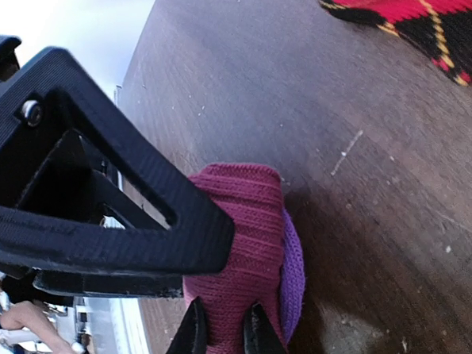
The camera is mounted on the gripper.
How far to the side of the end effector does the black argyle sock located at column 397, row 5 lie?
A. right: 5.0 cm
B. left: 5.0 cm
A
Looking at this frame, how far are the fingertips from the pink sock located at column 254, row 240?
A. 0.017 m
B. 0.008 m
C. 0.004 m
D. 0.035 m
D
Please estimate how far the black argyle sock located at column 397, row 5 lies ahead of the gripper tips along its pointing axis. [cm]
1.0 cm
